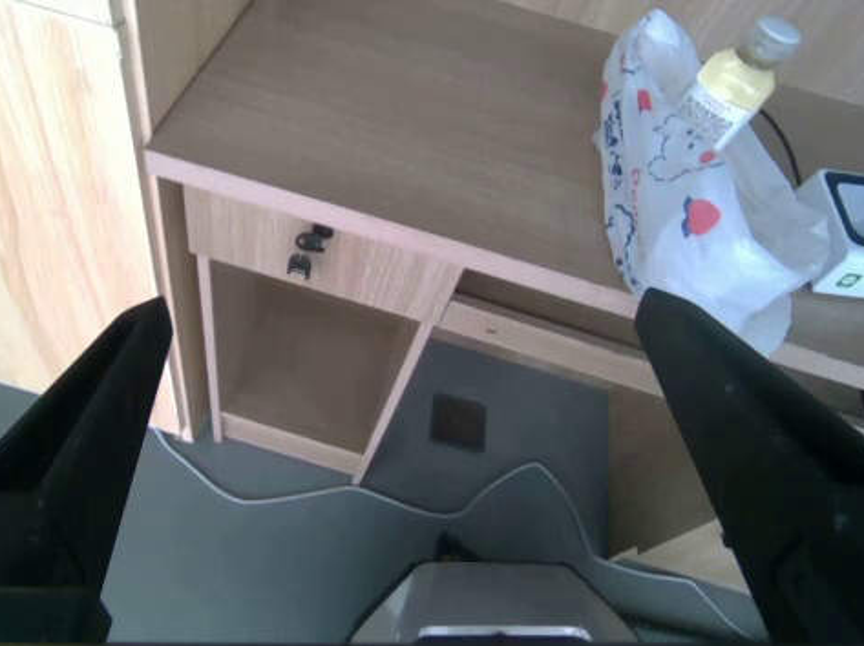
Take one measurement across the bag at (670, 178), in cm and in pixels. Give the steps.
Real span ≈ 29.1 cm
Endpoints: (601, 87), (787, 331)
Apparent span = √((787 − 601)² + (331 − 87)²) = 307 px
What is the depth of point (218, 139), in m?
0.562
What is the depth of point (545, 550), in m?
1.118
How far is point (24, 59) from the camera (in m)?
0.487
